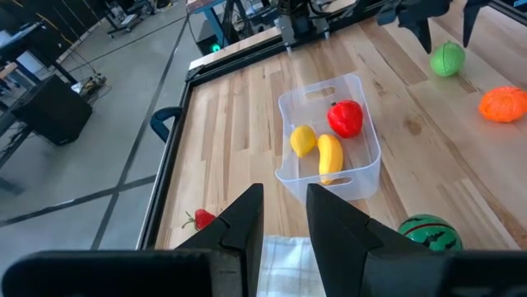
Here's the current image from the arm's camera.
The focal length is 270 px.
<question>Let me know whether the lemon @ [302, 140] exceeds 60mm in width.</question>
<answer>No.</answer>
<question>Compute the norm of the vector from the banana @ [330, 148] to the lemon @ [302, 140]. Answer in mm.</question>
<answer>Approx. 55mm.</answer>
<question>How broad is the red fruit @ [344, 114] in mm?</question>
<answer>Approx. 57mm.</answer>
<question>I want to know how far the red fruit @ [344, 114] is from the camera. Answer in mm.</question>
<answer>Approx. 436mm.</answer>
